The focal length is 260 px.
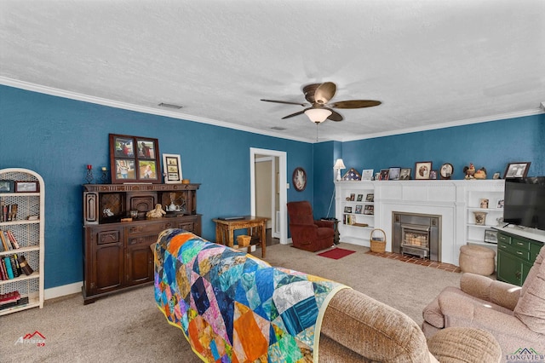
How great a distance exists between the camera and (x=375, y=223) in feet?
18.6

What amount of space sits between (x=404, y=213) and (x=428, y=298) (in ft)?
7.72

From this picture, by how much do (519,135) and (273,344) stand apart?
5.18 metres

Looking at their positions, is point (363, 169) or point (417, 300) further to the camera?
point (363, 169)

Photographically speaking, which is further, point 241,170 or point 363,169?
point 363,169

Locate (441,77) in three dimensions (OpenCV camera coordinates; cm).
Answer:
(179, -110, 280)

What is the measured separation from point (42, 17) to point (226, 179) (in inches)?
134

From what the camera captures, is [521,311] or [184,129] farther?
[184,129]

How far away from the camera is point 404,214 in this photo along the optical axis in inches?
208

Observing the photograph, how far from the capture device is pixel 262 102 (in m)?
3.62

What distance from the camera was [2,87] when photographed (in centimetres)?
288

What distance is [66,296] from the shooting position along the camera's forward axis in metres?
3.24

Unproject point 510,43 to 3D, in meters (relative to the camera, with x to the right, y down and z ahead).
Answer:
(1.88, -1.09, 2.09)

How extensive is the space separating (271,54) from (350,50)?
66 centimetres

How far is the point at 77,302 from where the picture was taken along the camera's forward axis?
308 cm

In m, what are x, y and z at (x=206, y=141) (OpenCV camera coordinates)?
(-1.15, -0.69, 4.62)

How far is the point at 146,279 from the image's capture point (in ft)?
11.3

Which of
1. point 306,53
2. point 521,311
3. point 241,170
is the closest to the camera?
point 521,311

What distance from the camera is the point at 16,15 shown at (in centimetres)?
176

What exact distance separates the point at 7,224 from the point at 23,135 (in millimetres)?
1005

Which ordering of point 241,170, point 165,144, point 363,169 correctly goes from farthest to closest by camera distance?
1. point 363,169
2. point 241,170
3. point 165,144

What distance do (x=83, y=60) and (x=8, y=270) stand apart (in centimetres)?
234

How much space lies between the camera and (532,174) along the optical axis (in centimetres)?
409
